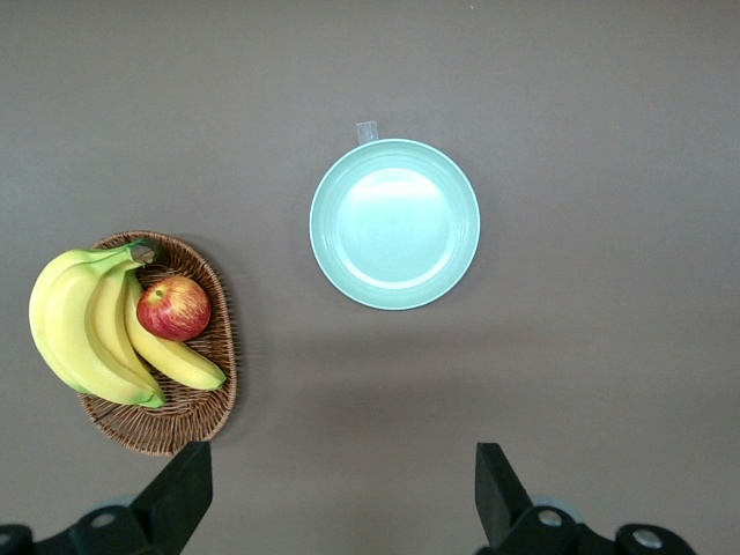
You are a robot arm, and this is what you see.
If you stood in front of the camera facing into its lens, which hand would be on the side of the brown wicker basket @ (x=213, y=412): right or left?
right

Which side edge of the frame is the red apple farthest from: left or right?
right

